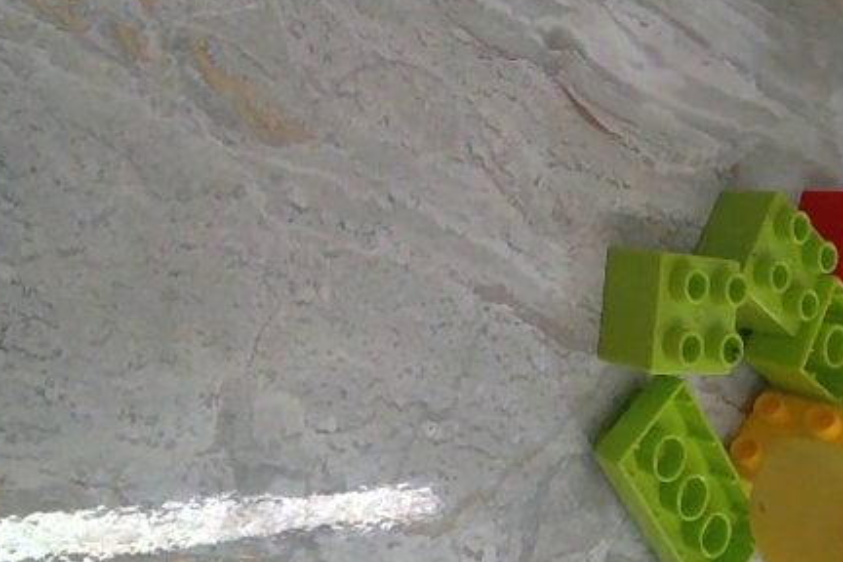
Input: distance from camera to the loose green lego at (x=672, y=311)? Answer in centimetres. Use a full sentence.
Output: The loose green lego at (x=672, y=311) lies at roughly 19.8 cm from the camera.
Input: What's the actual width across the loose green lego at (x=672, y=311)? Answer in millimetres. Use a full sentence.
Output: The physical width of the loose green lego at (x=672, y=311) comes out to 37 mm.
